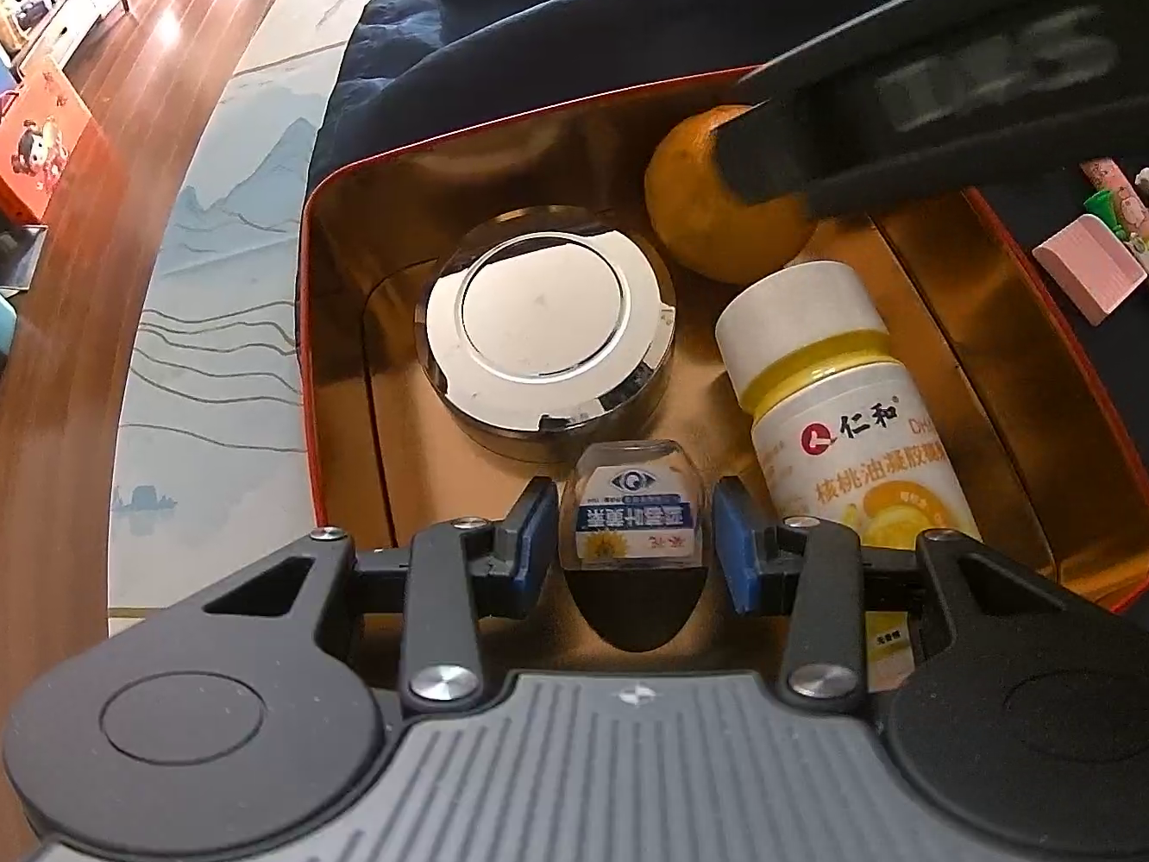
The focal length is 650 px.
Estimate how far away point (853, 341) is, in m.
0.15
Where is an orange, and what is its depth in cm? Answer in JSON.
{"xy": [716, 235], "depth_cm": 17.1}
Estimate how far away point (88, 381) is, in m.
1.06
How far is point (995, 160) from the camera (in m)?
0.05
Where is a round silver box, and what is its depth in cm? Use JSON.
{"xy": [548, 321], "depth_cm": 17.6}
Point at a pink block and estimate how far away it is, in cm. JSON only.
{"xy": [1084, 259], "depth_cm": 21.9}
